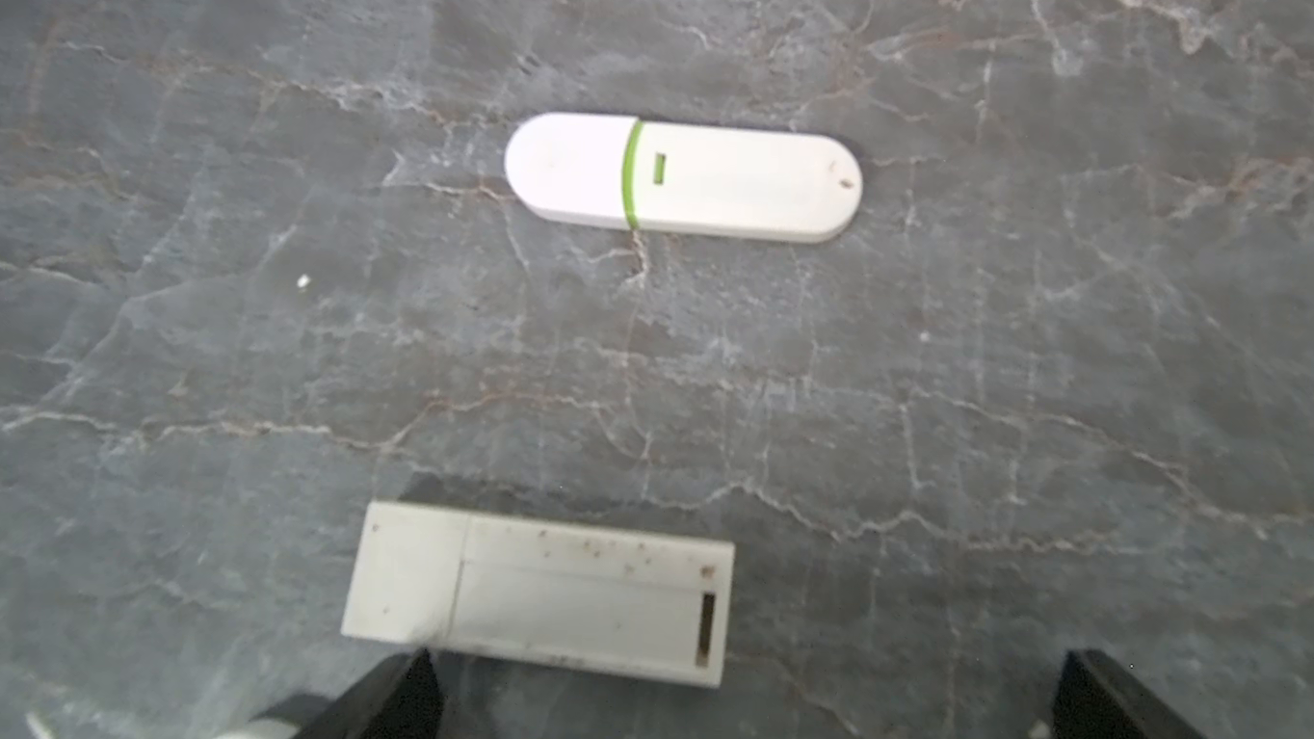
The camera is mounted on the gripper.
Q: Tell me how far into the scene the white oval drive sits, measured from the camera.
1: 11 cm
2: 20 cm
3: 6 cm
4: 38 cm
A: 1
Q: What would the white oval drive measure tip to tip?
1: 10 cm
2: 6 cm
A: 2
